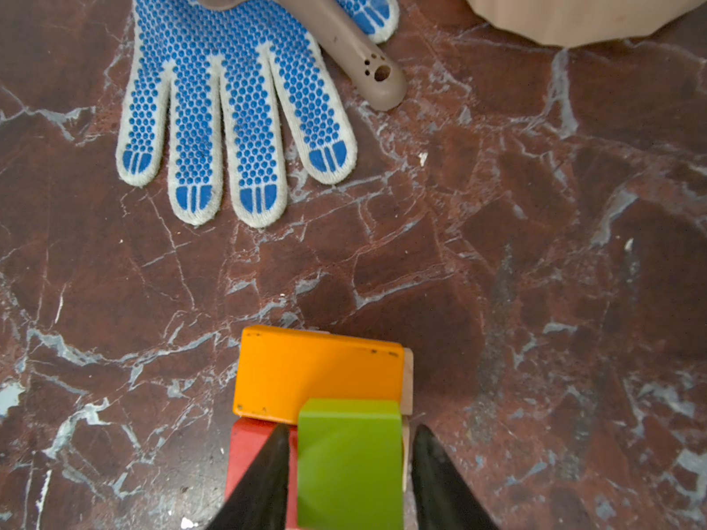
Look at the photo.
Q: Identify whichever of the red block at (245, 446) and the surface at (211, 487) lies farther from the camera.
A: The surface at (211, 487)
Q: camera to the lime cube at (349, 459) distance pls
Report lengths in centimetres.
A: 8.5cm
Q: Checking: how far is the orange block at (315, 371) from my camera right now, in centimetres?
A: 10.3cm
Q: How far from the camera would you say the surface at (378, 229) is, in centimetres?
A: 15.1cm
